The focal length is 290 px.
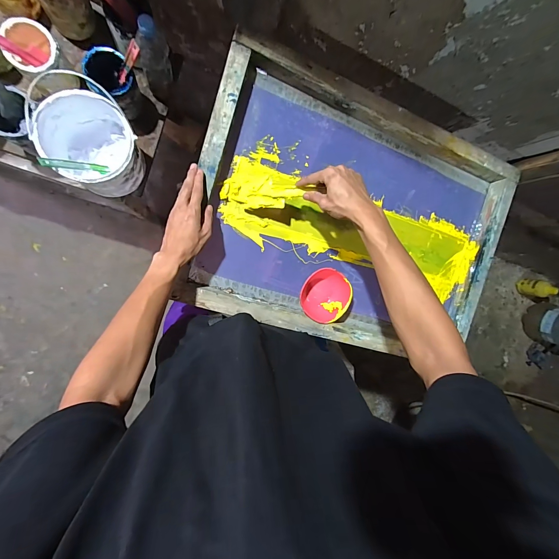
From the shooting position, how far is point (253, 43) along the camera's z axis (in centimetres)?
53.0

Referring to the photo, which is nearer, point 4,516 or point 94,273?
point 4,516

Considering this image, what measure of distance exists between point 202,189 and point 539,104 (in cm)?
90.0

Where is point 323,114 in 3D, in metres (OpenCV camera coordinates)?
(0.093, -0.351, 0.619)

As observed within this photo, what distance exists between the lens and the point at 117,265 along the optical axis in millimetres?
1324

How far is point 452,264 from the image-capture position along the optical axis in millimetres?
762

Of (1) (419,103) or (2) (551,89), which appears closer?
(2) (551,89)

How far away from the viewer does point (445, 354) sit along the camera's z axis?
1.220 feet

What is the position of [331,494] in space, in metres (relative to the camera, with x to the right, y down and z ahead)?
(0.038, 0.156, 0.211)

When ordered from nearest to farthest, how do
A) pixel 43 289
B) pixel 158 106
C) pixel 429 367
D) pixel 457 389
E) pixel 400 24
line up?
pixel 457 389
pixel 429 367
pixel 400 24
pixel 158 106
pixel 43 289

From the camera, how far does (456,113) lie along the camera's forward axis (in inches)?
35.63

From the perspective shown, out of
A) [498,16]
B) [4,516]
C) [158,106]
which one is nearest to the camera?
[4,516]

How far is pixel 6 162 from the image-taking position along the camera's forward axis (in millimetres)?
767

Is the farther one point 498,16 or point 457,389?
point 498,16

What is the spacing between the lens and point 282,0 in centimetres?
69.9

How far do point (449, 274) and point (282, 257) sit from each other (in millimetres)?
461

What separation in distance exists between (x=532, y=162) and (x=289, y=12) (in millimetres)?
929

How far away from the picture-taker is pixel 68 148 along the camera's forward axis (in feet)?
2.438

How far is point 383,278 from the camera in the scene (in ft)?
1.454

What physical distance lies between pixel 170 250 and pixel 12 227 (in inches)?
47.98

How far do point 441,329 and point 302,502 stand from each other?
0.952ft

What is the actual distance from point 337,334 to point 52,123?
79.9 centimetres

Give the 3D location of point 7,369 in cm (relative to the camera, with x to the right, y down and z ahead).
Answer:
(-120.4, 39.8, 128.3)
